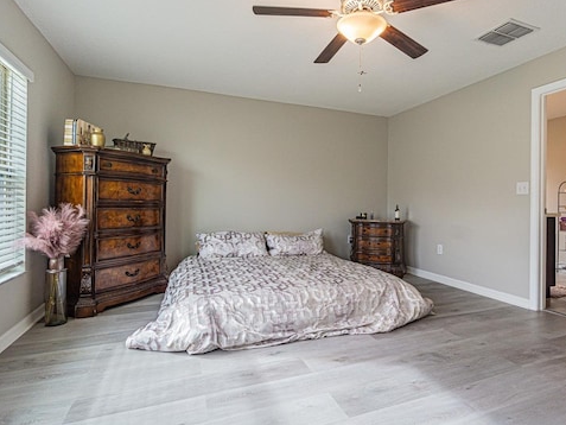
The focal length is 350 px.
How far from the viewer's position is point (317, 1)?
7.87 feet

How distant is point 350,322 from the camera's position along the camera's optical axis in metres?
2.75

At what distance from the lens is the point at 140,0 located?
8.34ft

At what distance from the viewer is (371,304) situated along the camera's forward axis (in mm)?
2809

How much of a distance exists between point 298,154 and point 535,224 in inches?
119

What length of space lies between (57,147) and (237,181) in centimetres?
201

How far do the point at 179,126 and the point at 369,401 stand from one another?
3.80 metres

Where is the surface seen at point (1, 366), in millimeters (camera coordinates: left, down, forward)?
(1672, 919, 2295)

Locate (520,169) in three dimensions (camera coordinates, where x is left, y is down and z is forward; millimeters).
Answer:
(-2425, -443, 3293)

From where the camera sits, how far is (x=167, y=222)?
444cm

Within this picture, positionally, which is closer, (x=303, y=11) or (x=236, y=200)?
(x=303, y=11)

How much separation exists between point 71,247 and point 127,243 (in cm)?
59

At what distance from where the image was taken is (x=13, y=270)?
2.79 metres

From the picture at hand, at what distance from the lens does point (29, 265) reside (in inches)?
117

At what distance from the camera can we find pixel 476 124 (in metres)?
3.81

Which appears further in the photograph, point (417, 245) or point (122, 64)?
point (417, 245)

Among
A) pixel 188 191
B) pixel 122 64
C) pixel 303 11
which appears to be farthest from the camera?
pixel 188 191

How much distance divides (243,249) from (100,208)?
1.53 metres

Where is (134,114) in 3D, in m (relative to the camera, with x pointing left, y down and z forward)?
(1.74, -1.17, 4.30)

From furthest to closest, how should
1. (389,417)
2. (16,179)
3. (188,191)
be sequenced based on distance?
1. (188,191)
2. (16,179)
3. (389,417)

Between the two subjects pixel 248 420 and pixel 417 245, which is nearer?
pixel 248 420

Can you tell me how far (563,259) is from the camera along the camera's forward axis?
549 cm

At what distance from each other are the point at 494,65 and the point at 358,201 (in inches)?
101
